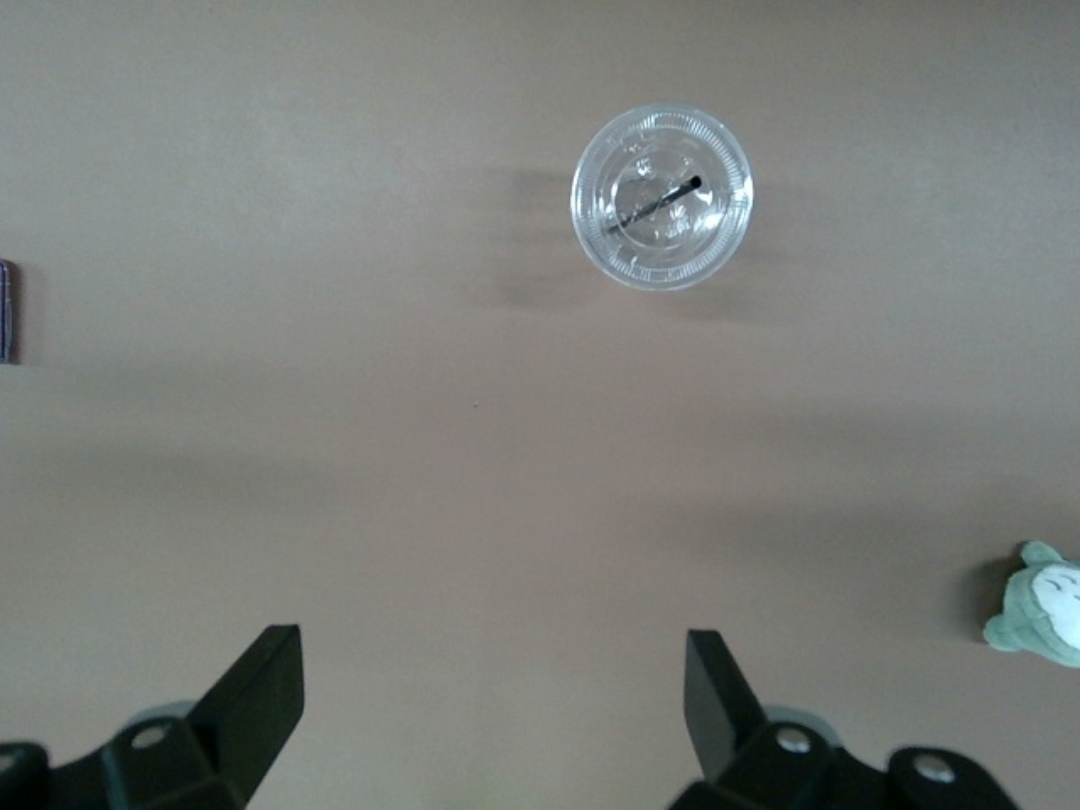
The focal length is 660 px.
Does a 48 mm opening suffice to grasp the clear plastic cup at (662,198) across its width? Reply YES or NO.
NO
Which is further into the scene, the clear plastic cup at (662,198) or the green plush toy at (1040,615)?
green plush toy
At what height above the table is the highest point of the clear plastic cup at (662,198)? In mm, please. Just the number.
170
